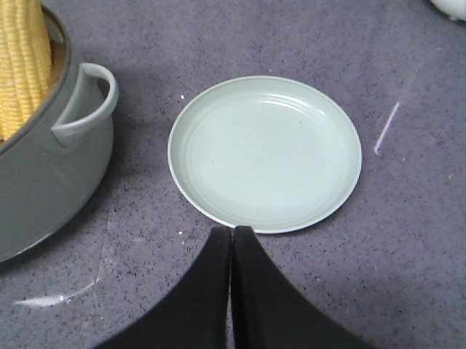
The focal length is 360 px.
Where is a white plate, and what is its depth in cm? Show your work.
Location: (266, 155)
Endpoints: (171, 133), (358, 174)
Apparent size = √((358 - 171)² + (174 - 133)²) = 191 px
Actual size ≈ 19.2 cm
Distance = focal length · actual size / apparent size = 360 · 19.2 / 191 = 36.2 cm
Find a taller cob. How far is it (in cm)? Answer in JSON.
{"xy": [25, 43], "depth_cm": 28.6}
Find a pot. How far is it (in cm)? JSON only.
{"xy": [54, 161], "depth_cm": 28.3}
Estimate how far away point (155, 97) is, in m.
0.453
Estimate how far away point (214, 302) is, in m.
0.075
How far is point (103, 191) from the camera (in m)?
0.380
